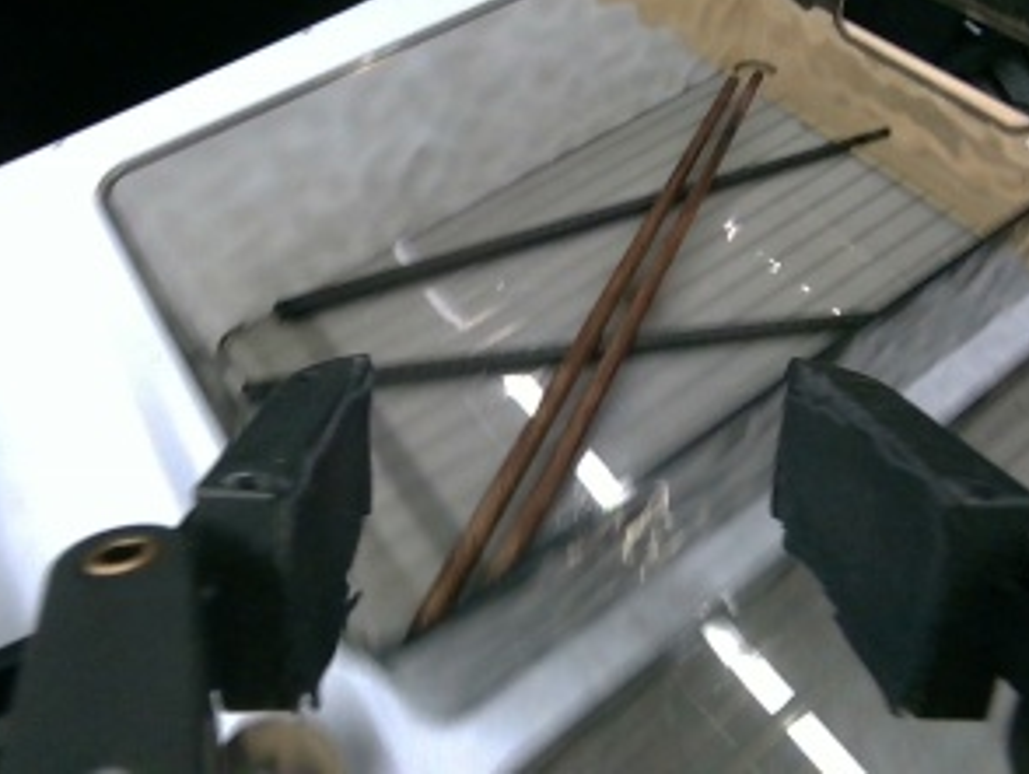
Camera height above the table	207mm.
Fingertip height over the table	110mm.
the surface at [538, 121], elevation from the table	22mm.
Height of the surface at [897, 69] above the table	25mm.
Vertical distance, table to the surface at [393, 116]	51mm.
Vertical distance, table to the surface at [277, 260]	19mm.
